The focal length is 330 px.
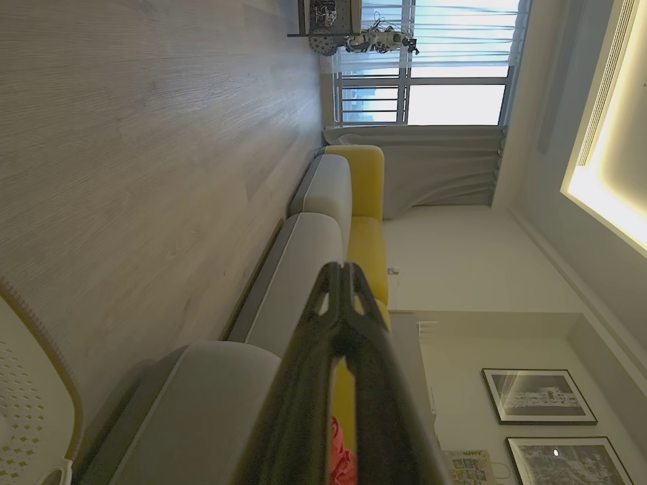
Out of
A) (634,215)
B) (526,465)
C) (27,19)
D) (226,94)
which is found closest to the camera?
(27,19)

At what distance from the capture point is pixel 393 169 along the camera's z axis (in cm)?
368.8

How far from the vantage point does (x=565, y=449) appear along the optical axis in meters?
1.852

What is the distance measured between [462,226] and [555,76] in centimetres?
187.7

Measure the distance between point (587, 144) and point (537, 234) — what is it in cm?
102.7

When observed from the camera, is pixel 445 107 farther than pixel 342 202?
Yes

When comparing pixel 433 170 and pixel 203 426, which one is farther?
pixel 433 170

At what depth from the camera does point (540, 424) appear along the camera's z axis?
1.998 metres

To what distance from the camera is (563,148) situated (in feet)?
10.331

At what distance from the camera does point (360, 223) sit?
3.015 m

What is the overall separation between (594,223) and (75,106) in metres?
3.568

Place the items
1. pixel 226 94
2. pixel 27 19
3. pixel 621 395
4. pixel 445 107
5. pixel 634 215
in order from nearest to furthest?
pixel 27 19
pixel 226 94
pixel 621 395
pixel 634 215
pixel 445 107

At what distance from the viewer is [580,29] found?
2887mm

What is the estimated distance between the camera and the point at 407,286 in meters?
2.737

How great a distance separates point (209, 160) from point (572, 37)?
392.4 cm

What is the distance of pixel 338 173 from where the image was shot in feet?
8.192

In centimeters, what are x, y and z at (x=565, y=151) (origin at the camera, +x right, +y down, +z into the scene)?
(247.4, -93.0, 311.0)

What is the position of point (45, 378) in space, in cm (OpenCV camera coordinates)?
(-32.7, 16.1, 40.1)

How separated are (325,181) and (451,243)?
1.741 metres

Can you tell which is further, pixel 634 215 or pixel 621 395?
pixel 634 215

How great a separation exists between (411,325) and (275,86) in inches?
72.03

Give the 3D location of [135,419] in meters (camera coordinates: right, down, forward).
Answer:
(-0.335, 0.316, 0.607)

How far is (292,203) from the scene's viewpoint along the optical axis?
2.064m
